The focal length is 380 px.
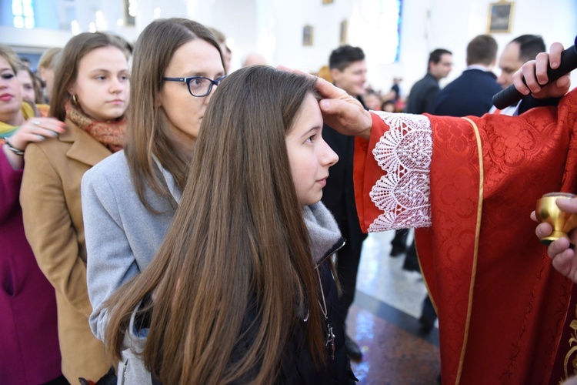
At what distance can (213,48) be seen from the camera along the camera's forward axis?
137 cm

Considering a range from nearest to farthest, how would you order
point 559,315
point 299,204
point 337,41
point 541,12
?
point 299,204 → point 559,315 → point 541,12 → point 337,41

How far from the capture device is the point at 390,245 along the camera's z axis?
452 cm

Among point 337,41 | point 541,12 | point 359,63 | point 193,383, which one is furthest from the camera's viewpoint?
point 337,41

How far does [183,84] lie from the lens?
128 cm

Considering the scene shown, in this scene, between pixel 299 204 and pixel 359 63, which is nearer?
pixel 299 204

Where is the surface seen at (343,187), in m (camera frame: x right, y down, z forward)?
(0.36, -0.03, 2.53)

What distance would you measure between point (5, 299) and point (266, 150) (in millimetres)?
1294

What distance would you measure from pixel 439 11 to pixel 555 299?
11.9 meters

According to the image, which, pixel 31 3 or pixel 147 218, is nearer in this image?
pixel 147 218

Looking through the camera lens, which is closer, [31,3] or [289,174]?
[289,174]

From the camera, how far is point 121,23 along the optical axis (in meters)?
11.6

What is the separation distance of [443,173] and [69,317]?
142cm

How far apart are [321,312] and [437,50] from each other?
449cm

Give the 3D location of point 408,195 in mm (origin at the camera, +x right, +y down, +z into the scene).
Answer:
(402, 12, 1282)

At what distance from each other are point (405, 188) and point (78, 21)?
12407 mm

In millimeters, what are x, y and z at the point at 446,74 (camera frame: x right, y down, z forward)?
(1938, -1448, 4711)

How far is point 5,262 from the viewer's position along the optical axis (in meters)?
1.48

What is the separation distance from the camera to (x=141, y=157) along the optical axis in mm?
1223

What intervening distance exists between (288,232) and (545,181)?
2.68 ft

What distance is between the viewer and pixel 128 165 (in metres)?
1.24

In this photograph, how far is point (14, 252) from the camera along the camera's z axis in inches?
58.9

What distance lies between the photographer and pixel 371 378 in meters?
2.32
